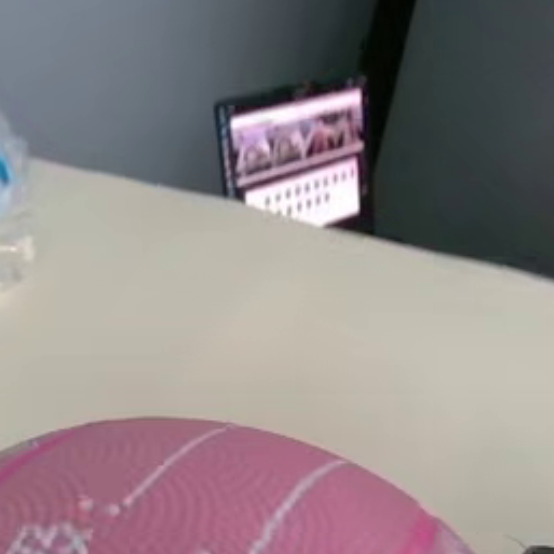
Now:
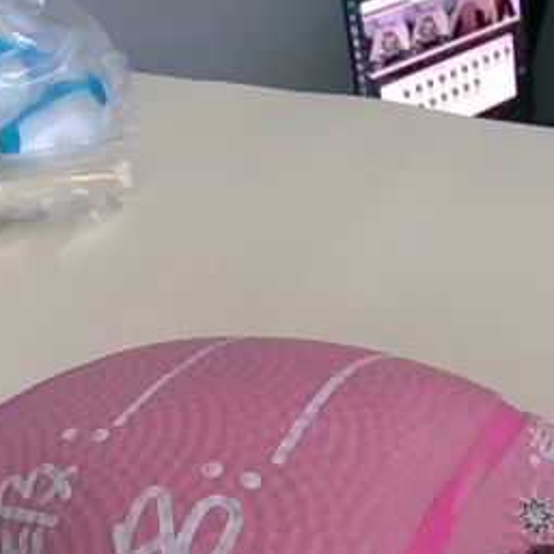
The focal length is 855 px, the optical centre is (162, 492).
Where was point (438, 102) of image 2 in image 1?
[294, 210]
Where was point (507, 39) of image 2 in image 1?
[352, 163]
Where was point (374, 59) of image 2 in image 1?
[239, 168]
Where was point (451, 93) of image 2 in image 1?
[305, 204]
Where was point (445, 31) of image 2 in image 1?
[300, 151]
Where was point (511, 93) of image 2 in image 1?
[356, 210]
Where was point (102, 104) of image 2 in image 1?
[4, 184]
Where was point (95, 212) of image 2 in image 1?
out of view
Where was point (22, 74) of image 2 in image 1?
out of view
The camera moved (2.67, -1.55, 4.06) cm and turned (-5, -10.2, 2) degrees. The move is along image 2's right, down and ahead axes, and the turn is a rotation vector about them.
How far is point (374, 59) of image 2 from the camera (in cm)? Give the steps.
In image 1: (239, 168)
Lens distortion: small
With the camera's turn undone = (239, 168) rotated by (5, 10.2, -2) degrees = (389, 62)
Parallax in x = 389 - 374 = 15 px
Pixels from centre = 389 - 162 = 227 px
Depth = (focal length * move right - pixels from centre * move ahead) / parallax = (855 * 2.67 - 227 * 4.06) / 15 = (2282.85 - 921.62) / 15 = 1361.23 / 15 = 90.7 cm
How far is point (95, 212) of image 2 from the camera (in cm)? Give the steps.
In image 1: out of view, so can't triangulate
Estimated depth: about 51.7 cm
